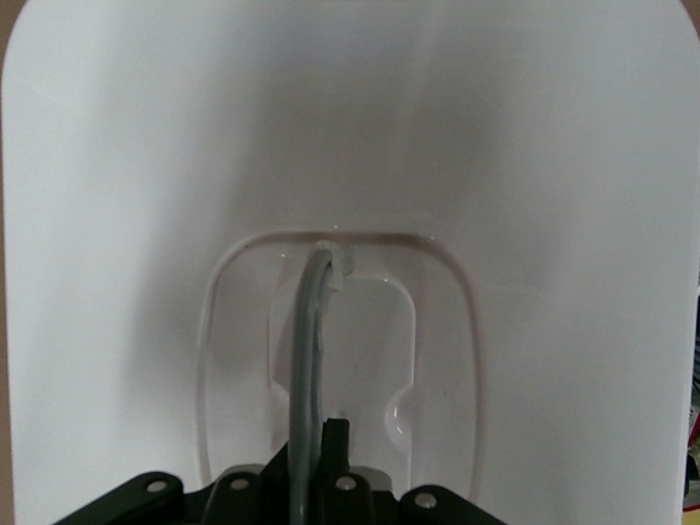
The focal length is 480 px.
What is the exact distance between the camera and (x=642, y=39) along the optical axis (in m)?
0.154

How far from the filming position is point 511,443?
174 mm

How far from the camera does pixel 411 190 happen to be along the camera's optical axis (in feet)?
0.538

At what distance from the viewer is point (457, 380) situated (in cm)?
17.1

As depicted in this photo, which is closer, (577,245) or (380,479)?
(380,479)

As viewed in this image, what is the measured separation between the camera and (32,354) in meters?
0.163

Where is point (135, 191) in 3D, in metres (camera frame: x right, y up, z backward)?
(-0.073, 0.024, -0.164)

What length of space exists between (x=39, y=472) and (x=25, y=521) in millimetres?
17

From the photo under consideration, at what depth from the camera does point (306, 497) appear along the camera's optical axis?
11.9 centimetres

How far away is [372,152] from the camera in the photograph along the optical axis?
0.534 feet

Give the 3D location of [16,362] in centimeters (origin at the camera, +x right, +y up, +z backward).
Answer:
(-11.4, -3.4, -16.2)

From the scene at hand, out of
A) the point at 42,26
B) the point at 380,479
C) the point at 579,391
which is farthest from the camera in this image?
the point at 579,391

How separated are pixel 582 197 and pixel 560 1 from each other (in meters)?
0.063

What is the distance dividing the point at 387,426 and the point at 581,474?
0.241 ft

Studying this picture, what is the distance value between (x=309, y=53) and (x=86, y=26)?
71mm

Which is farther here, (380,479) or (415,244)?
(415,244)

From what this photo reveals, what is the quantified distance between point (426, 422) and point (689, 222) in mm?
113

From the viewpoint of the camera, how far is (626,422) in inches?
6.67

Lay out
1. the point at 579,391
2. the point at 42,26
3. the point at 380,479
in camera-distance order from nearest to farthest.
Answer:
the point at 380,479
the point at 42,26
the point at 579,391

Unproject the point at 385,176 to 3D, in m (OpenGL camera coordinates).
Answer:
(0.012, 0.029, -0.164)

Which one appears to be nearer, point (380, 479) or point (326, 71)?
point (380, 479)

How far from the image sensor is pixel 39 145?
15.6cm

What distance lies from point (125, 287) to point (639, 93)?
0.608 ft
